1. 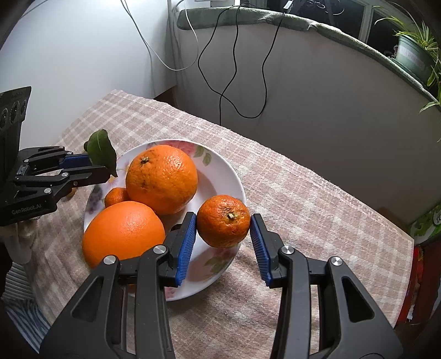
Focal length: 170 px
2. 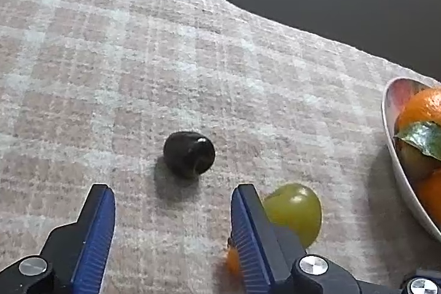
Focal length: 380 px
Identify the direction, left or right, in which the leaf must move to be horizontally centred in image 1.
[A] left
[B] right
B
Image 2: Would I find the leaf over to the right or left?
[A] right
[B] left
A
